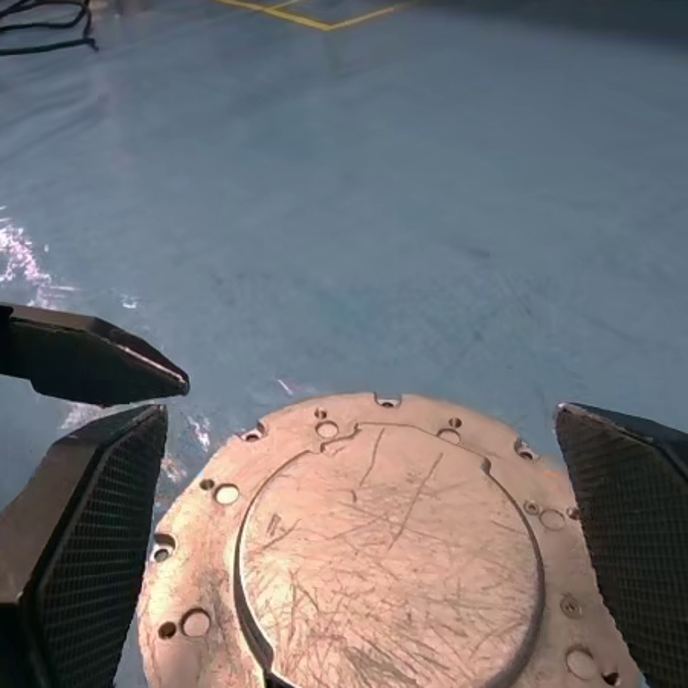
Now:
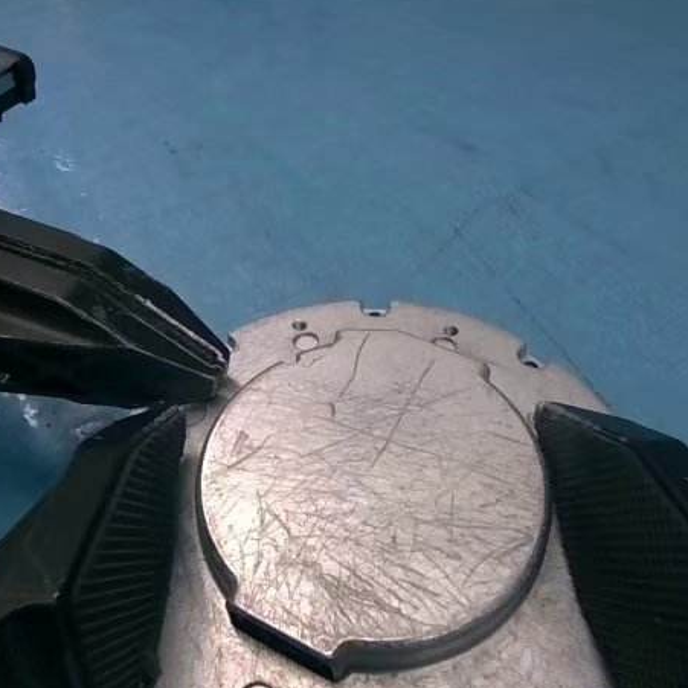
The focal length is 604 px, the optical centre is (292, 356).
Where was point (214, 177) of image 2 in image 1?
[257, 302]
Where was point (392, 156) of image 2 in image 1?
[414, 269]
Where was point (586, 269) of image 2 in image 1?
[599, 361]
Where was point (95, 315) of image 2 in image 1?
moved
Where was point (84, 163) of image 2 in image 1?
[144, 299]
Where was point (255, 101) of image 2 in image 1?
[289, 229]
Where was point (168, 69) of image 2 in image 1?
[211, 207]
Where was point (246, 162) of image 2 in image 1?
[284, 286]
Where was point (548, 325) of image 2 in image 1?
hidden
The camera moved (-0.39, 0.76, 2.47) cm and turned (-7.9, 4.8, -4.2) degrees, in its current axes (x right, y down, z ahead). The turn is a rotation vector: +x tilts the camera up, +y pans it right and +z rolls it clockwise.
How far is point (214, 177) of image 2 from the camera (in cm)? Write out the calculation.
Match in image 1: (257, 302)
Lens distortion: small
Corrected for the turn = (257, 302) rotated by (7.9, -4.8, 4.2) degrees = (212, 211)
Parallax in y = 211 − 177 = 34 px
Pixels from centre = 211 − 356 = -145 px
Depth = (focal length × move down − pixels from centre × move ahead) ÷ parallax = (604 × 0.76 − (-145) × 2.47) ÷ 34 = (459.04 − (-358.15)) ÷ 34 = 817.19 ÷ 34 = 24.0 cm
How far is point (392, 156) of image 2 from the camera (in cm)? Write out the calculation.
Match in image 1: (414, 269)
Lens distortion: small
Corrected for the turn = (414, 269) rotated by (7.9, -4.8, 4.2) degrees = (374, 191)
Parallax in y = 191 − 156 = 35 px
Pixels from centre = 191 − 356 = -165 px
Depth = (focal length × move down − pixels from centre × move ahead) ÷ parallax = (604 × 0.76 − (-165) × 2.47) ÷ 35 = (459.04 − (-407.55)) ÷ 35 = 866.59 ÷ 35 = 24.8 cm
